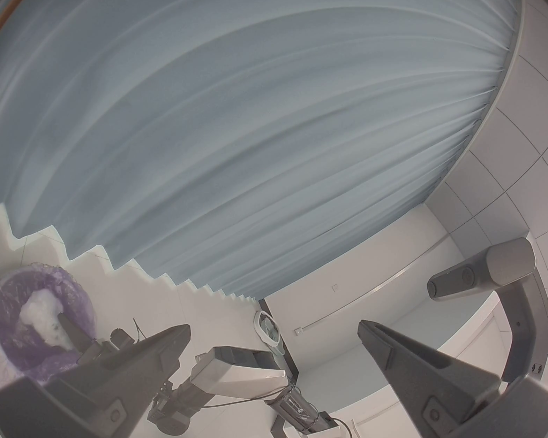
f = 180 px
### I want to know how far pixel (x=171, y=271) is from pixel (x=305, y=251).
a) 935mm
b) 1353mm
a

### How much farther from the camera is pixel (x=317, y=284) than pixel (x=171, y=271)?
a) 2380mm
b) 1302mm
b

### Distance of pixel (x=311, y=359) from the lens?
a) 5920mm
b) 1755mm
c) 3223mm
b

